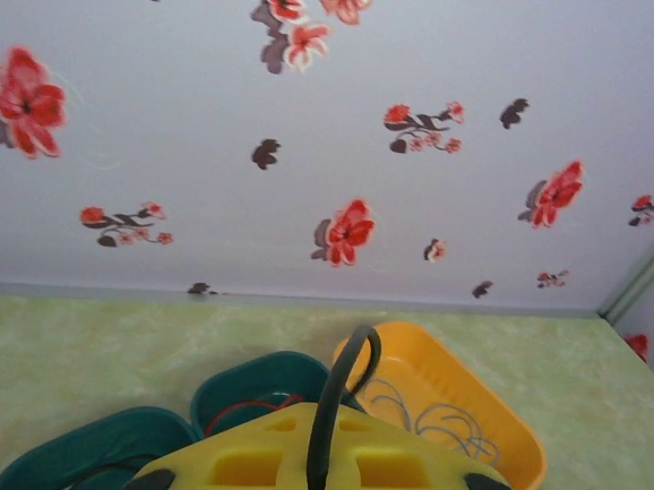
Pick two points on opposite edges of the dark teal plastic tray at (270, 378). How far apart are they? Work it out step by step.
Physical span ~ 15.6 cm
Edge pixels: (190, 411), (325, 367)
Span in pixels = sqrt((325 - 190)**2 + (411 - 367)**2) = 142 px
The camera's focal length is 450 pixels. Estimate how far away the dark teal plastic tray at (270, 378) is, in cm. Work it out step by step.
Distance from the camera = focal length * physical span / span in pixels = 450 * 15.6 / 142 = 49.4 cm
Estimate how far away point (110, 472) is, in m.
0.42
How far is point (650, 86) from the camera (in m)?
0.60
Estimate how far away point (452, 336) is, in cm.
70.3
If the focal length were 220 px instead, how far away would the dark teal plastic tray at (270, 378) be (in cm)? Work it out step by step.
Distance from the camera = focal length * physical span / span in pixels = 220 * 15.6 / 142 = 24.2 cm
